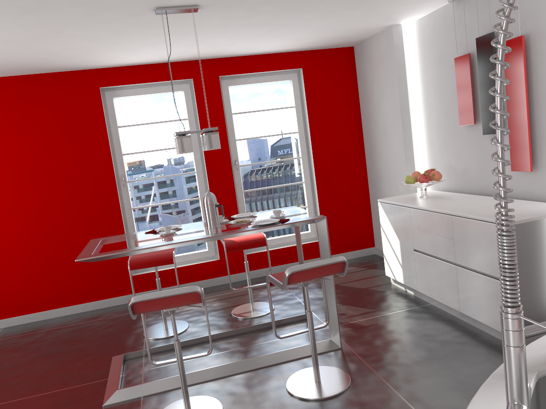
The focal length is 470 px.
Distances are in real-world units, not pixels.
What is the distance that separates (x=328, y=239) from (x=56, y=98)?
134 inches

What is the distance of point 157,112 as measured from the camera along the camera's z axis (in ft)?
17.6

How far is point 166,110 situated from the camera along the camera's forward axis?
17.7 feet

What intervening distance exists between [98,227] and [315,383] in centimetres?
322

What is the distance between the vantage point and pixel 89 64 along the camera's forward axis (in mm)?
4802

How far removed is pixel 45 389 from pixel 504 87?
421 cm

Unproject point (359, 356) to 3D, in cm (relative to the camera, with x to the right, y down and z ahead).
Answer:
(61, 108, 334)

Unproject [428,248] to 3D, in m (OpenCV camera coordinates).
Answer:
(1.30, 0.37, 3.94)

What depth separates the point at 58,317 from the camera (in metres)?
5.17

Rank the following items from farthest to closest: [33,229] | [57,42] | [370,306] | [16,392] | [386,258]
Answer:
[33,229], [386,258], [370,306], [57,42], [16,392]

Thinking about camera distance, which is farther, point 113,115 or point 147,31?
point 113,115

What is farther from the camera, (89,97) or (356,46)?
(356,46)

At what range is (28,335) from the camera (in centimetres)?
471

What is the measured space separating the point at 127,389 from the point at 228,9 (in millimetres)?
2831

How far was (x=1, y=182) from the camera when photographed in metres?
4.93

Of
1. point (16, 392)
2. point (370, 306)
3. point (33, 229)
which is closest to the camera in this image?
point (16, 392)

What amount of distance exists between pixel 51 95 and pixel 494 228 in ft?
14.5

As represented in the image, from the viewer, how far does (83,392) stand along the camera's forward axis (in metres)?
3.36

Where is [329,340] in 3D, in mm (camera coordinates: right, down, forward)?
(424, 1023, 3564)

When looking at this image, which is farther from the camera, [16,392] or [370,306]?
[370,306]

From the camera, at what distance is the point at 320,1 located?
3.67 m

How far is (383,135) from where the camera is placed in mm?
5373

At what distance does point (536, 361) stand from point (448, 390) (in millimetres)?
1653
